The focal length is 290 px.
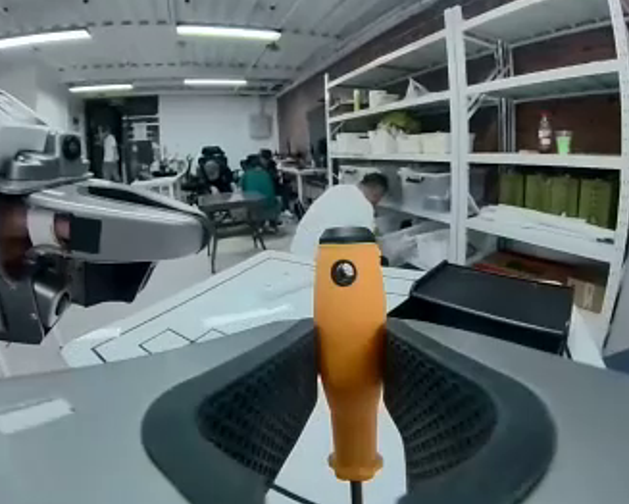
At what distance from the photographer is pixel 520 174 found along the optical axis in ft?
4.997

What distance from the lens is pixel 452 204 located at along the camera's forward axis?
1.772m

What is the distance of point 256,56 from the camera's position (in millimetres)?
4410

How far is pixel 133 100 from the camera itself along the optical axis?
16.019ft

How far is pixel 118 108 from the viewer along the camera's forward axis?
4.993m

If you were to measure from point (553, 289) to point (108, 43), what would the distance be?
5402 millimetres

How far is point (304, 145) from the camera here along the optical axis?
5.276 meters

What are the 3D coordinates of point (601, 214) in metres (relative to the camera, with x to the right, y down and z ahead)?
(1.478, -0.096, 1.101)

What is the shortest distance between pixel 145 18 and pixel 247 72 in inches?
93.27

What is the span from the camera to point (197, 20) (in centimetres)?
288.0

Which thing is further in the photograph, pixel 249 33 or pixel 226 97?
pixel 226 97

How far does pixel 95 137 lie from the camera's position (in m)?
5.170

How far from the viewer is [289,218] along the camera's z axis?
14.580ft

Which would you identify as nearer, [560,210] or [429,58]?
[560,210]

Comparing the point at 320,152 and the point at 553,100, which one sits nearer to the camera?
the point at 553,100

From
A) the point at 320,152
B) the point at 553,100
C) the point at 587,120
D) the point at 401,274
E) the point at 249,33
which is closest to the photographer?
the point at 401,274

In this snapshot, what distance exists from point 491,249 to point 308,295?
208.3 cm

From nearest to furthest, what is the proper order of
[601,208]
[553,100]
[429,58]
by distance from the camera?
[601,208] → [553,100] → [429,58]

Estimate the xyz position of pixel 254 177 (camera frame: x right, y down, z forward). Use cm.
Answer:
(-73.9, -87.4, 344.9)

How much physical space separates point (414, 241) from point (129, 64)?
5.700m

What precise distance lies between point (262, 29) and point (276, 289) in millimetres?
3448

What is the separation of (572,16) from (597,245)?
4.365 feet

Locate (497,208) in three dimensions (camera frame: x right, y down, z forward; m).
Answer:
(1.186, -0.232, 1.667)
